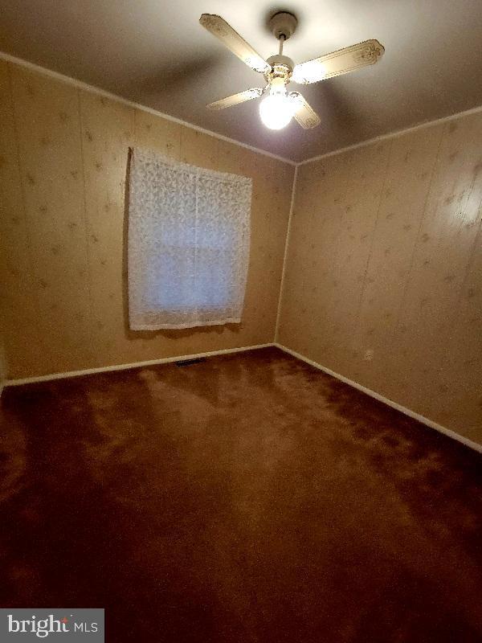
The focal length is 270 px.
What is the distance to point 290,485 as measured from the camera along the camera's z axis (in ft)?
4.93

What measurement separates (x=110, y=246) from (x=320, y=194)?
2239 mm

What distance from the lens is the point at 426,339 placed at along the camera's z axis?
2.18 meters

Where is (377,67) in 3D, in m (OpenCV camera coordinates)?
(0.76, -1.42, 1.52)

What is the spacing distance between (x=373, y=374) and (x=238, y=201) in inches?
86.8

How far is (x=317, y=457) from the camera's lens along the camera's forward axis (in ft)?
5.70

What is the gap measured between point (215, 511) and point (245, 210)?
266 cm

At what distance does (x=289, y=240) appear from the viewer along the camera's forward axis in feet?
11.2

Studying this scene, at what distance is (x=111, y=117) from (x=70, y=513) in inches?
105

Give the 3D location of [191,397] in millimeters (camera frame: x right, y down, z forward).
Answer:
(-418, 643, 2295)

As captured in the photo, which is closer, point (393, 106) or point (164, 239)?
point (393, 106)

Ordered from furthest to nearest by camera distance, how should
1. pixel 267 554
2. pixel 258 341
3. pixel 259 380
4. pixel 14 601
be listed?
pixel 258 341, pixel 259 380, pixel 267 554, pixel 14 601

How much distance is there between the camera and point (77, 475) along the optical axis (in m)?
1.44

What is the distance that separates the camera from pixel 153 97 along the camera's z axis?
2084 mm

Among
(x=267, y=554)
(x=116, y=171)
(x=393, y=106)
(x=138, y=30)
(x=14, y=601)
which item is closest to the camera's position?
(x=14, y=601)

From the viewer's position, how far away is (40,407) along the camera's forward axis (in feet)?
6.44

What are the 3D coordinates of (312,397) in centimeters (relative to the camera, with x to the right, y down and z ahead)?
(65, 69, 248)

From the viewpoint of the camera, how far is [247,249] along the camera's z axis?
304 cm

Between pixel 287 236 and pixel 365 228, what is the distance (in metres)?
1.05

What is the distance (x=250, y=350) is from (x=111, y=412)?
1.86 metres

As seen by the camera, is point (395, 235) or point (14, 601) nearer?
point (14, 601)

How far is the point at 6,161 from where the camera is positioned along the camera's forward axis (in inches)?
73.7

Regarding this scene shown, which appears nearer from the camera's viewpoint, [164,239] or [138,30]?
[138,30]
